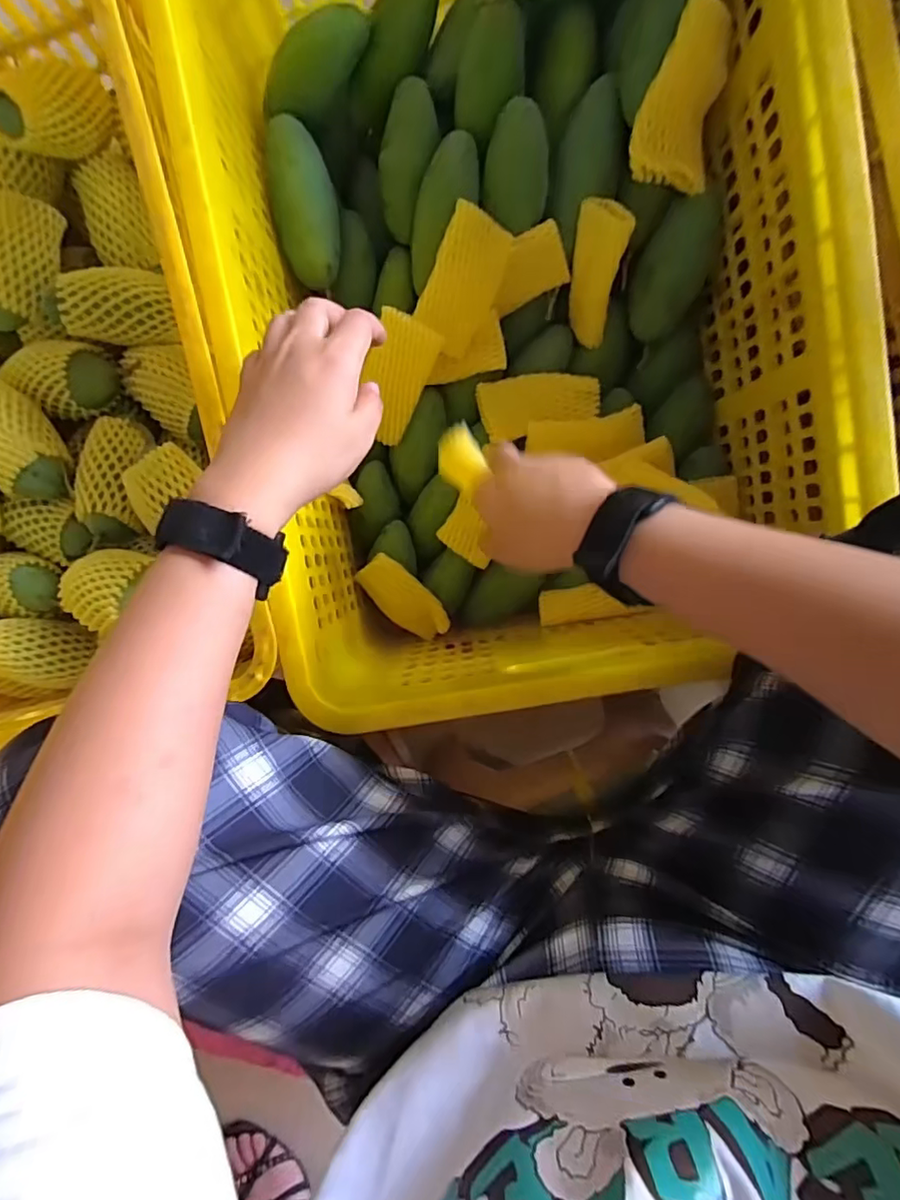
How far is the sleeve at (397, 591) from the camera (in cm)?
60.3
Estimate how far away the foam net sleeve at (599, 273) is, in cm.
50.2
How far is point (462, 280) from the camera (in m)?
0.50
